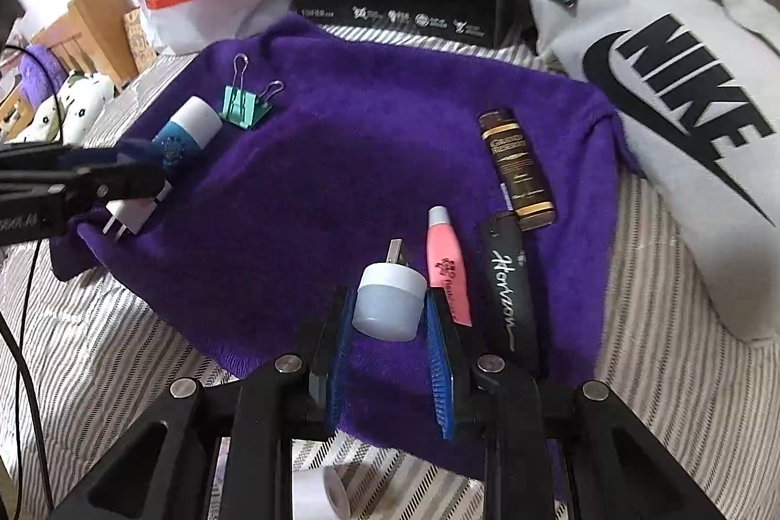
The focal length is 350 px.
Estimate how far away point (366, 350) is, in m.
0.149
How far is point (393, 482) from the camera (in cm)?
11.8
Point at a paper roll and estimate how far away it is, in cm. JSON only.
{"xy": [320, 497], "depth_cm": 9.8}
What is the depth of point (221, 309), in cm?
16.7
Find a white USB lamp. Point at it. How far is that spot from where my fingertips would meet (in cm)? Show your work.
Where the fingertips would meet: pixel (392, 305), depth: about 12.9 cm
White USB lamp: pixel (389, 297), depth: about 11.0 cm
Forward = object depth - fingertip depth = 11.0 - 12.9 = -1.9 cm
Right of the fingertips: about -0.1 cm
Down from the fingertips: about -0.8 cm
Total distance = sqrt(forward^2 + right^2 + down^2) = sqrt((-1.9)^2 + (-0.1)^2 + (-0.8)^2) = 2.1 cm
